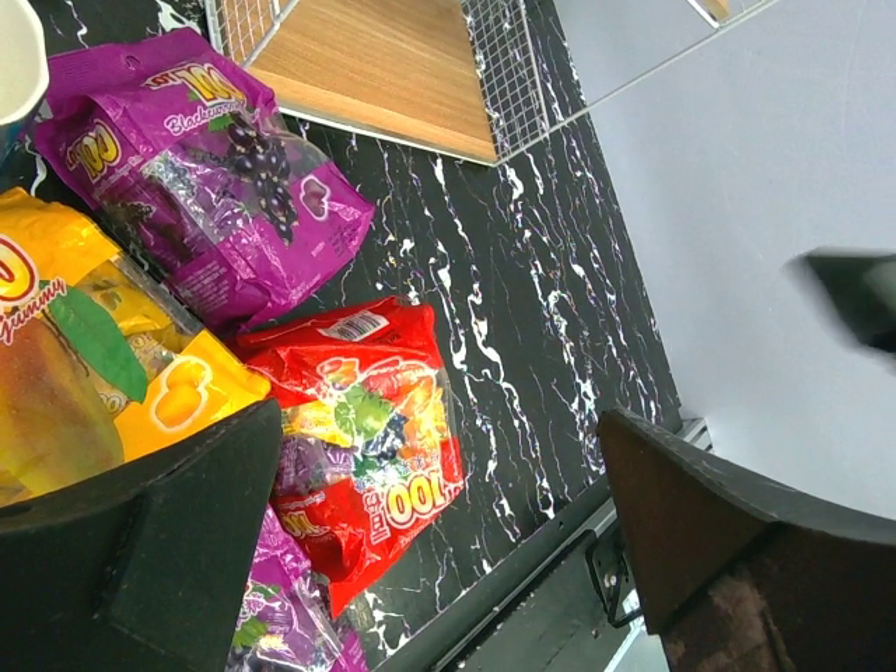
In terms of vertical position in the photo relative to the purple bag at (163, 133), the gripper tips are further down.
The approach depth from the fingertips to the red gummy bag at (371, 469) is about 7 centimeters.
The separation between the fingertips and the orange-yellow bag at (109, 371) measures 17 centimeters.
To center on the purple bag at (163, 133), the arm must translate left.
